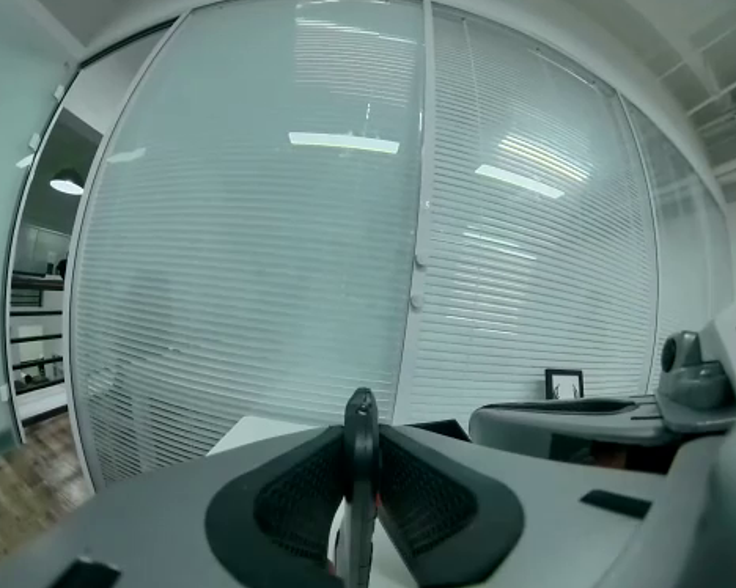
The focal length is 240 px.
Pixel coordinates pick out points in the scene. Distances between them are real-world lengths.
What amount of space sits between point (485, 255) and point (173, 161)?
37.00 inches

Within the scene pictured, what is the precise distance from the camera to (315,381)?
1.771 feet

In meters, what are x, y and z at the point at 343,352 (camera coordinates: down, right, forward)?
(0.140, -0.058, 0.549)

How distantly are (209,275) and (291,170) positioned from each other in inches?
13.56

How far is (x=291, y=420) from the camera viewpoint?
527 millimetres

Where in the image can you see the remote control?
(357, 532)

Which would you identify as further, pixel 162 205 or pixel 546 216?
pixel 546 216

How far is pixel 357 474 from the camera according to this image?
7.3 centimetres

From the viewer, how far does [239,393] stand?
523 millimetres

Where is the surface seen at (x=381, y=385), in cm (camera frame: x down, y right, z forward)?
(22.3, 3.4, 55.0)

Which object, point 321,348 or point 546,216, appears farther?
point 546,216

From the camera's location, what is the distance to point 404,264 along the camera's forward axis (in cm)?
57.2

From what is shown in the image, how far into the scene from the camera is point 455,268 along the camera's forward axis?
0.580 m

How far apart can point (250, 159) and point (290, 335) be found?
0.486 metres

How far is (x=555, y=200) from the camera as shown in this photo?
0.622 m

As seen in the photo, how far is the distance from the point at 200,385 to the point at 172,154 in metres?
0.695

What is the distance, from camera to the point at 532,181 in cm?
61.7
